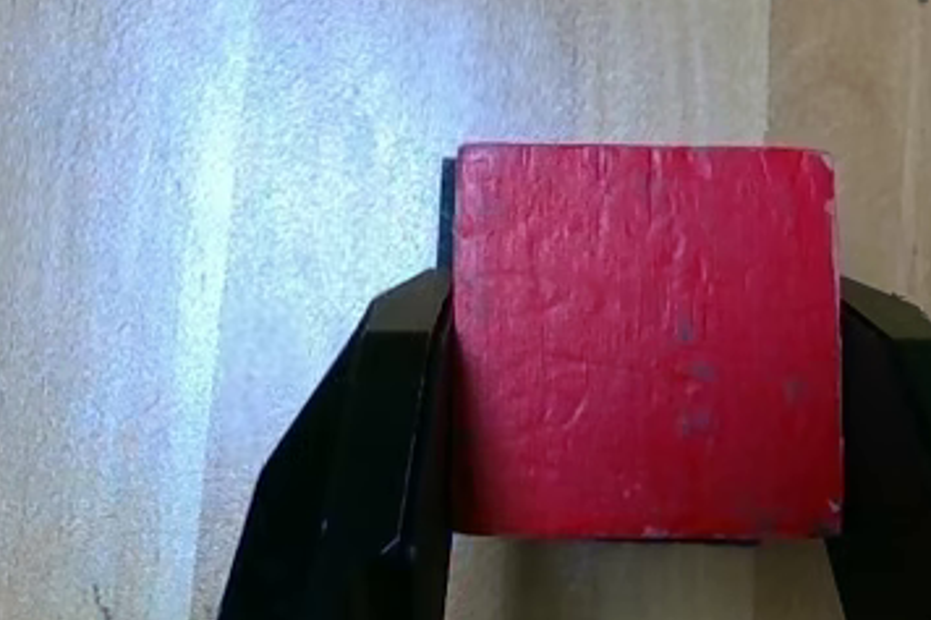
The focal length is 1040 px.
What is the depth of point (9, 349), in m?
0.156
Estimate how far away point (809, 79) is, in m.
0.163
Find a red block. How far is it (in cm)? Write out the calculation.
Position in the image: (647, 341)
Edges: (647, 147), (647, 537)
Size in the image = 537 - 147 = 390 px
Physical size ≈ 4.2 cm
Depth = focal length · physical size / size in the image = 1040 · 4.2 / 390 = 11.2 cm
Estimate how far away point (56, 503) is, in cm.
15.1
